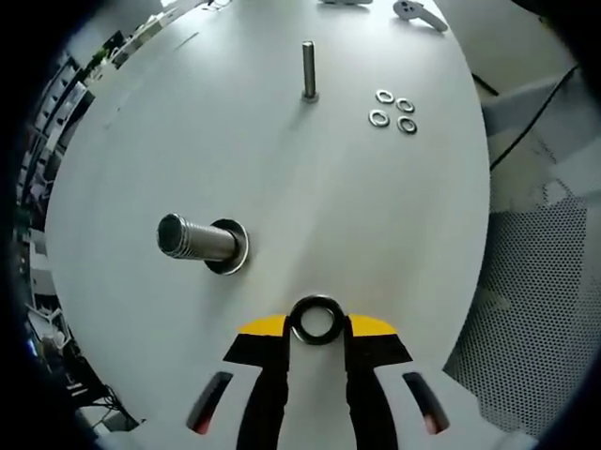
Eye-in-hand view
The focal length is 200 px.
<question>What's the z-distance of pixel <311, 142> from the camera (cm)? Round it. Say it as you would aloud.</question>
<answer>fourteen centimetres</answer>
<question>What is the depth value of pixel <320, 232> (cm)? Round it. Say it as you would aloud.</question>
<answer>thirteen centimetres</answer>
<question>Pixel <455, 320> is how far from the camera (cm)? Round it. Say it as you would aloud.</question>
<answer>twelve centimetres</answer>
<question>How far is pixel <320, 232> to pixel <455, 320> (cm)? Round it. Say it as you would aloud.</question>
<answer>thirteen centimetres</answer>
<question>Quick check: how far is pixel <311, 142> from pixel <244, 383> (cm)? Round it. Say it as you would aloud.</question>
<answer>fifteen centimetres</answer>
